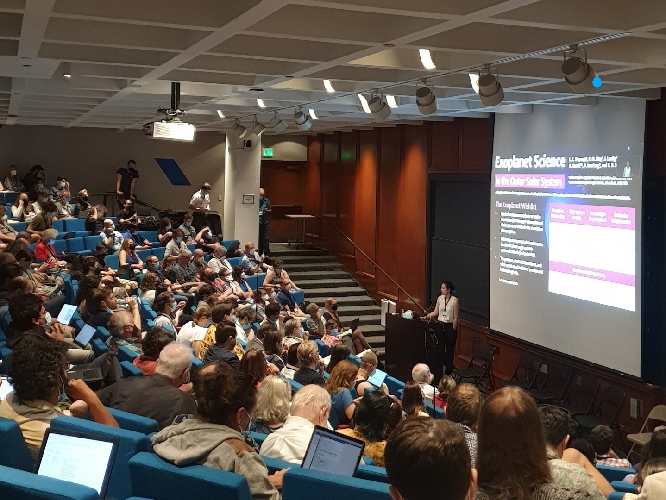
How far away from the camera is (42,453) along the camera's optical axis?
94.8 inches

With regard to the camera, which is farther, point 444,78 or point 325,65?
point 444,78

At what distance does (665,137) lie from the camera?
280 inches

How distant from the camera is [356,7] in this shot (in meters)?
3.62

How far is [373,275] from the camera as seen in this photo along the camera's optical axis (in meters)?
13.4

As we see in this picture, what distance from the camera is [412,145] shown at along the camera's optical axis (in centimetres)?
1198

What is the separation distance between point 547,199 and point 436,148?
2889 mm

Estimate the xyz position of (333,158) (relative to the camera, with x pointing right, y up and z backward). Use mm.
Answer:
(15, 2024, -15281)

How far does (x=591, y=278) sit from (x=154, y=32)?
5.61 metres

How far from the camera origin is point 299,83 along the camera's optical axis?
24.4 feet

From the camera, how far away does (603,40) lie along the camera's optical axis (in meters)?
4.64

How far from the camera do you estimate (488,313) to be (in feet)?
32.9

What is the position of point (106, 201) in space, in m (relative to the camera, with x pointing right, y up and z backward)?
(-5.30, 1.15, -16.27)

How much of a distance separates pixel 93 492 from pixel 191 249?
405 inches

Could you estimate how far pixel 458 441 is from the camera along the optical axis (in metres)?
1.51

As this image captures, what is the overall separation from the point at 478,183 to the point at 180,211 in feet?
25.9

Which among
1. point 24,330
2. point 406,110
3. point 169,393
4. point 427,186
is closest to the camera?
point 169,393

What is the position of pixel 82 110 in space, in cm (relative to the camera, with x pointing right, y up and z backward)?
(-397, 221, -1101)

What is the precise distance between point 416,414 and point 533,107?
5.80m

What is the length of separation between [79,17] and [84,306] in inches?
107

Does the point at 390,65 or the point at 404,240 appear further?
the point at 404,240

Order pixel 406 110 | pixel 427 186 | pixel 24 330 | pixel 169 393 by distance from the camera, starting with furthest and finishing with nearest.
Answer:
pixel 427 186
pixel 406 110
pixel 24 330
pixel 169 393

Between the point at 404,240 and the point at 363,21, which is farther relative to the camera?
the point at 404,240
